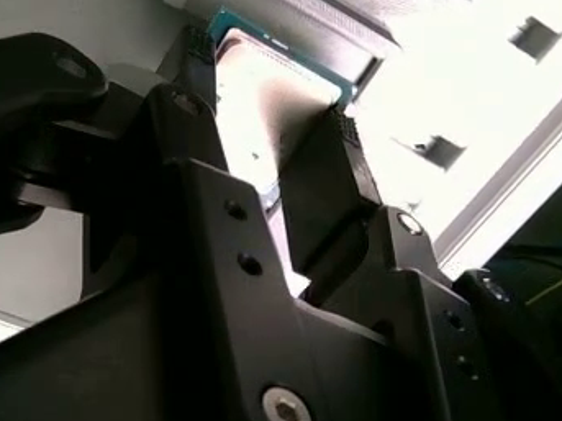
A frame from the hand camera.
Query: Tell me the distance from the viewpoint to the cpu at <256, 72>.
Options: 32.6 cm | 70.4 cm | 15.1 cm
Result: 15.1 cm
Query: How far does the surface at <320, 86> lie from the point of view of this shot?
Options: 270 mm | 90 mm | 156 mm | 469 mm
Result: 156 mm
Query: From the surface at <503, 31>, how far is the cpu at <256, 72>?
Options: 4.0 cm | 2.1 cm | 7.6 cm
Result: 7.6 cm
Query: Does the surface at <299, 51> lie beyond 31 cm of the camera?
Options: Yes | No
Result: No
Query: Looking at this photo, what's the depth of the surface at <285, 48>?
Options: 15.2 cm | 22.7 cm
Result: 15.2 cm
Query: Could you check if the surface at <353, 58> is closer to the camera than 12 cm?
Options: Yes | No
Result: No
